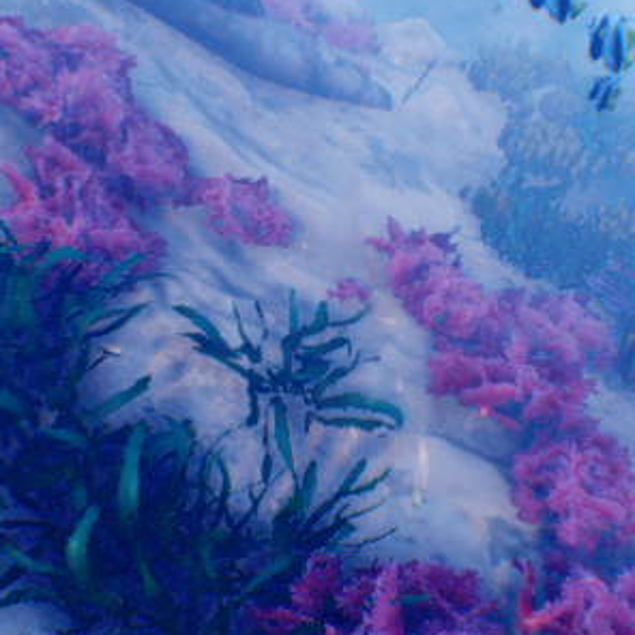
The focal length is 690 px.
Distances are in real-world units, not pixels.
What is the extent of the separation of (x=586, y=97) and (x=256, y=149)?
9.63 m

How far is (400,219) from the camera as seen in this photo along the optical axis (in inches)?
376

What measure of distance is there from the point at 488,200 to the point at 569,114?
18.3 ft

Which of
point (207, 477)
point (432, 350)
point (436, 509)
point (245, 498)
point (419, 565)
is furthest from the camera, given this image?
point (432, 350)

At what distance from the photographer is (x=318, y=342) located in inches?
262

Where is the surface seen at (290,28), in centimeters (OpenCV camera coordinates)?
(-44, -476, 1093)

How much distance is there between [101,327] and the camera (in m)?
5.89

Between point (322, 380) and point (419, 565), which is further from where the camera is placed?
point (322, 380)

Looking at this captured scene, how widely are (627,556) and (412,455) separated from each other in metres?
1.93

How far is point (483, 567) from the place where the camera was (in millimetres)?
5475

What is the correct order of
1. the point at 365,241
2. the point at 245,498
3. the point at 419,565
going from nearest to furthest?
1. the point at 419,565
2. the point at 245,498
3. the point at 365,241

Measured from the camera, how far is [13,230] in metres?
5.86

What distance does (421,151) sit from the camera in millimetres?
11675

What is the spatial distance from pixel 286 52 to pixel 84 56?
4.15m

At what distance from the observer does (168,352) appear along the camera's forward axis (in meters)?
6.05

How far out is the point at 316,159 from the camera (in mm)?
9772

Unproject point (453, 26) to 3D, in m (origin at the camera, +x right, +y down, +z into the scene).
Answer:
(4.75, -10.19, 23.13)

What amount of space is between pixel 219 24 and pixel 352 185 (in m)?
3.31

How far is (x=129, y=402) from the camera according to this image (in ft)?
18.2

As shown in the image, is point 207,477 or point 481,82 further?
point 481,82

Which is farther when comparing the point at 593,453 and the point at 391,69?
the point at 391,69

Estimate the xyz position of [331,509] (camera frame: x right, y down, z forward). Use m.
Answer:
(0.11, 1.50, 5.57)

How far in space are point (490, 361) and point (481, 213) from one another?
4.13 meters
